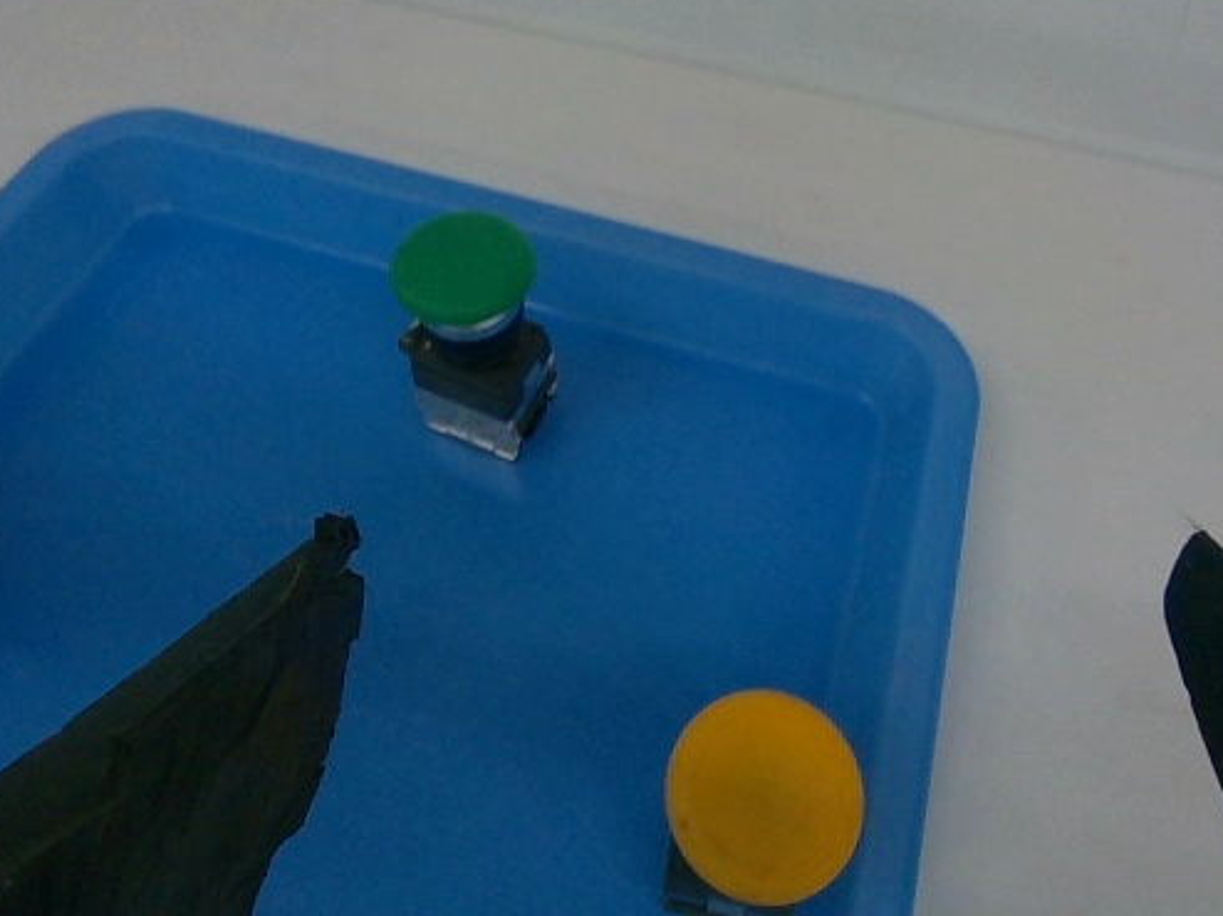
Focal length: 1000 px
What width must the gripper clear to close on the green-capped button at pixel (x=464, y=276)? Use a full sentence.
The width of the green-capped button at pixel (x=464, y=276) is 1.6 inches.

What's the distance from my viewpoint to the yellow button at pixel (x=761, y=800)? Use a full sentence.
The photo places the yellow button at pixel (x=761, y=800) at a depth of 7.7 inches.

